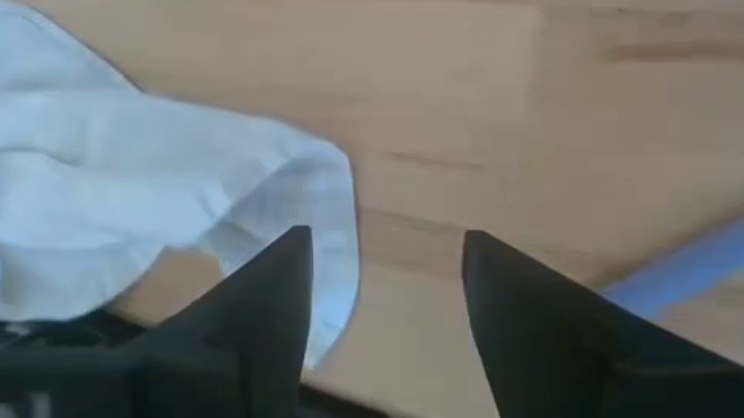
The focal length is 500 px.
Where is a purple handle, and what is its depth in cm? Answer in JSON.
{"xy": [701, 267], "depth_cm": 18.3}
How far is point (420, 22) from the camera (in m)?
0.22
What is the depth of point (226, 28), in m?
0.26
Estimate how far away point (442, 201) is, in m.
0.22
